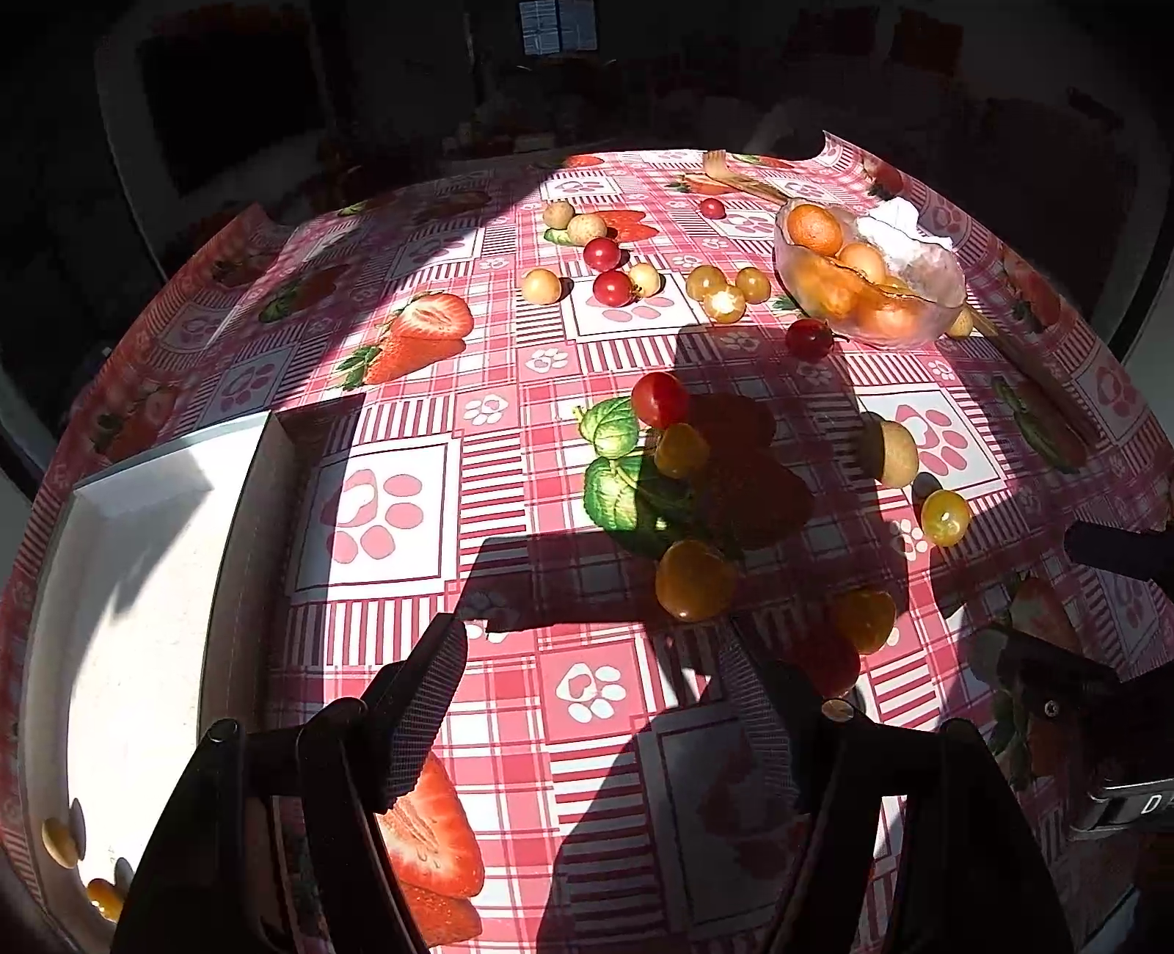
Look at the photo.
The width across the orange-yellow tomato near <695, 581> works out to 24 mm.
Seen from the camera, the orange-yellow tomato near <695, 581> lies at a depth of 124 mm.
